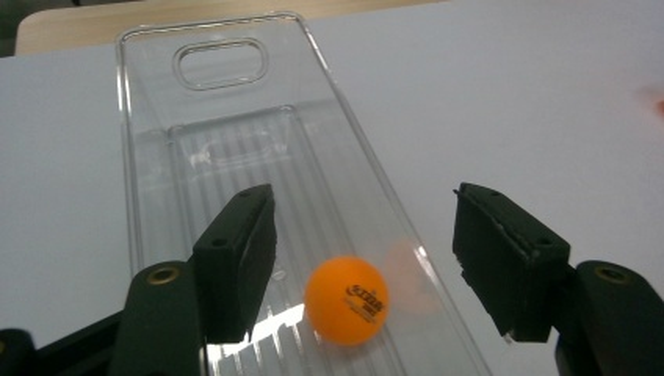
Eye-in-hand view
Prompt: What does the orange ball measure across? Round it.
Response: 0.04 m

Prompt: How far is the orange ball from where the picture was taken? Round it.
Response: 0.14 m

